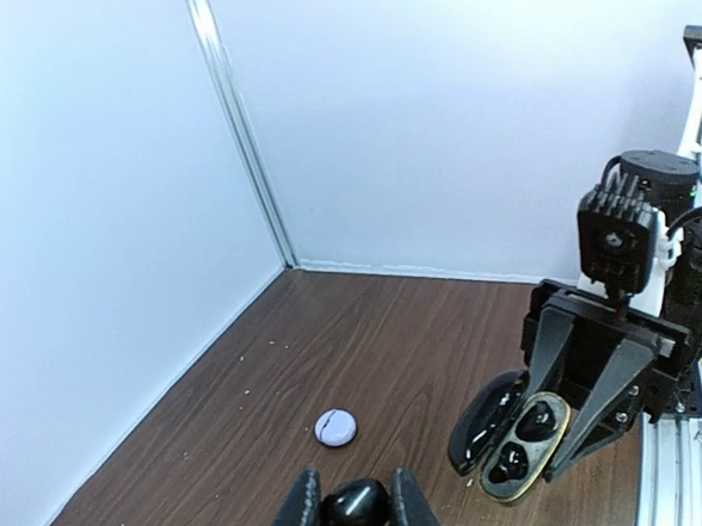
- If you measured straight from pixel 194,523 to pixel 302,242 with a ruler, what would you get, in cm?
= 63.7
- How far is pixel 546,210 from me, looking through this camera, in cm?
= 60.3
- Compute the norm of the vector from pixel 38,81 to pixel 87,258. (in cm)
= 29.3
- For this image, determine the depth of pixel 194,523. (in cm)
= 39.6
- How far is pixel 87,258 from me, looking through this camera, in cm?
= 53.9
